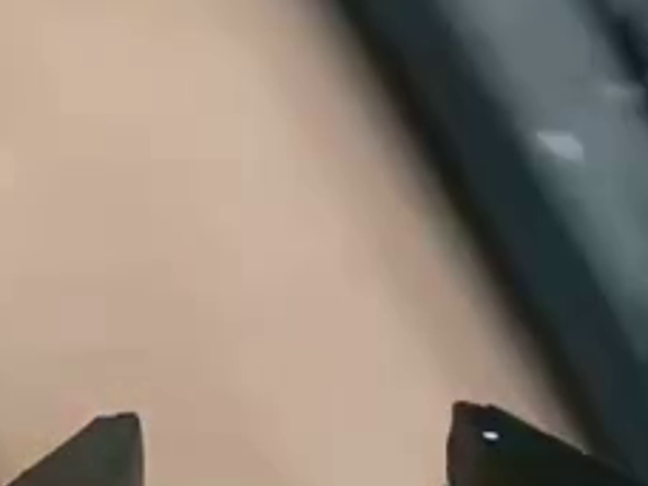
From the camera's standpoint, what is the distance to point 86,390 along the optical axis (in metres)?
0.17

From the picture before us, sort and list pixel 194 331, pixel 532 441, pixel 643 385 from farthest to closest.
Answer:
pixel 643 385 > pixel 194 331 > pixel 532 441

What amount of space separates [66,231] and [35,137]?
0.064ft

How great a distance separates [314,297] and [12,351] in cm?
6.9

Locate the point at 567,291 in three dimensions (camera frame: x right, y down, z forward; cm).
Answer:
(5.7, 1.2, 22.8)

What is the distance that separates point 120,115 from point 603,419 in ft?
0.44

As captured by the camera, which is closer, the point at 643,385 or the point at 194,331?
the point at 194,331

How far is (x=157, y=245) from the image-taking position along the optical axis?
7.42 inches

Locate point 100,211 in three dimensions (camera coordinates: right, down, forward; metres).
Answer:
(-0.045, -0.006, 0.183)

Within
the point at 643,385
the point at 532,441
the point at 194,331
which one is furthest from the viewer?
the point at 643,385

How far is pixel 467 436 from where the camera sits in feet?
0.33

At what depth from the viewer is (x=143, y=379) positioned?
18.2 cm

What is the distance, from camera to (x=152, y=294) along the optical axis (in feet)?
0.61

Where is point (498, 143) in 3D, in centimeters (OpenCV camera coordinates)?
(4.0, -2.3, 22.5)

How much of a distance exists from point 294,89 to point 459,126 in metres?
0.04

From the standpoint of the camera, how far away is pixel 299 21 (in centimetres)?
21.6

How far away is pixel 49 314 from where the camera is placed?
17.4cm

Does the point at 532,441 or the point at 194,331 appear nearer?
the point at 532,441

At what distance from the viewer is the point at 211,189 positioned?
197 millimetres

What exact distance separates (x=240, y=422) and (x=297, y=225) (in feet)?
0.15

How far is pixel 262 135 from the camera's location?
0.21 m
